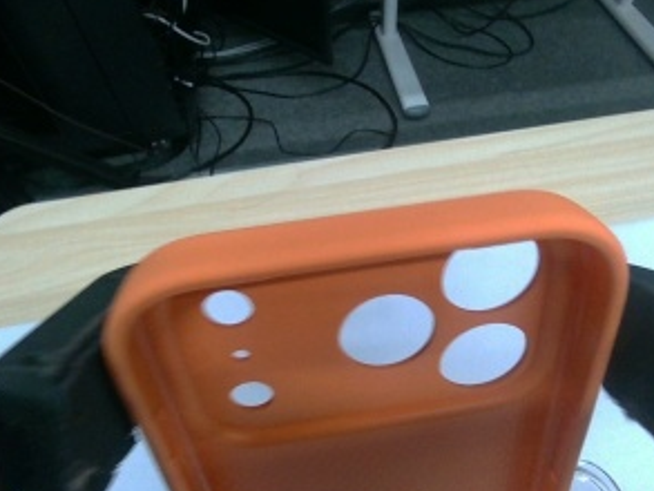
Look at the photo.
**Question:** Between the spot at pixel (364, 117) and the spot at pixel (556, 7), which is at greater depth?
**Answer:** the spot at pixel (556, 7)

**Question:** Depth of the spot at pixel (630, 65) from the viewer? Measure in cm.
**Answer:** about 136 cm

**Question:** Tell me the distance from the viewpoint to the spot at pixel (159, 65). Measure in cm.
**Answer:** about 109 cm

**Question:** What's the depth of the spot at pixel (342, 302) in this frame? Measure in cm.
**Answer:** about 7 cm

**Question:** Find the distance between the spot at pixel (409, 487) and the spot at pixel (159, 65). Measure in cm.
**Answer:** about 116 cm

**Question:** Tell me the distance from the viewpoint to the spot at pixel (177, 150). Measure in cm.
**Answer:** about 127 cm

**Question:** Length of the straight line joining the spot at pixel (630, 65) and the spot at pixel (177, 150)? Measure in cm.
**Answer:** about 128 cm

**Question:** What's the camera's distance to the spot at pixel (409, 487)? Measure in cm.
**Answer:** about 9 cm

